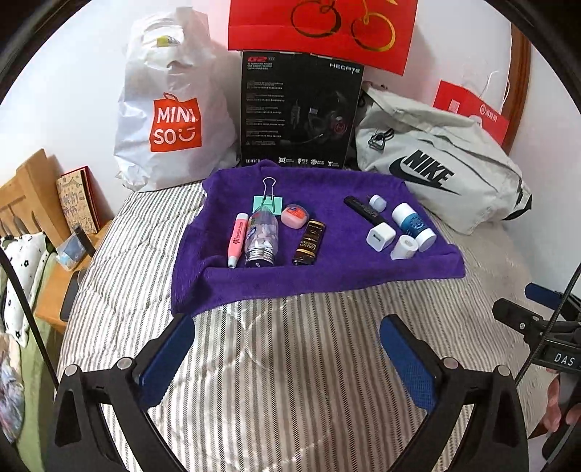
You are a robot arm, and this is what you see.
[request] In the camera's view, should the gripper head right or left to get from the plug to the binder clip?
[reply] Left
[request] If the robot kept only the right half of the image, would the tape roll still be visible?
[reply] Yes
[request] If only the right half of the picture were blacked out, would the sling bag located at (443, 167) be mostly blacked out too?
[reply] Yes
